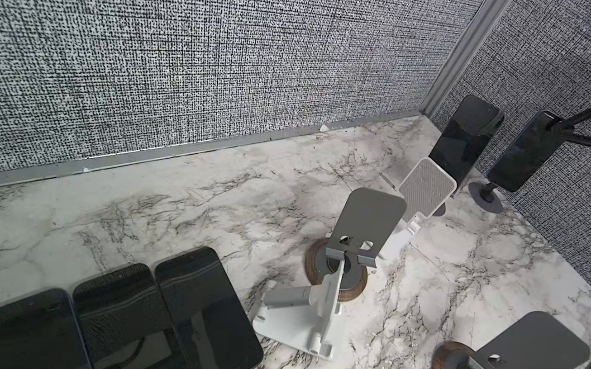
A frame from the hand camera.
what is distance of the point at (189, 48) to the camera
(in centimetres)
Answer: 44.5 cm
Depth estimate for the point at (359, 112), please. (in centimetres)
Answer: 73.0 cm
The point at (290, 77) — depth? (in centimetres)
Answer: 56.4 cm
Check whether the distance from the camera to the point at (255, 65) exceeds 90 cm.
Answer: no
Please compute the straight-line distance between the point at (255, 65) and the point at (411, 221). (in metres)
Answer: 0.339 m
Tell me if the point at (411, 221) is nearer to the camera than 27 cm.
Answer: no
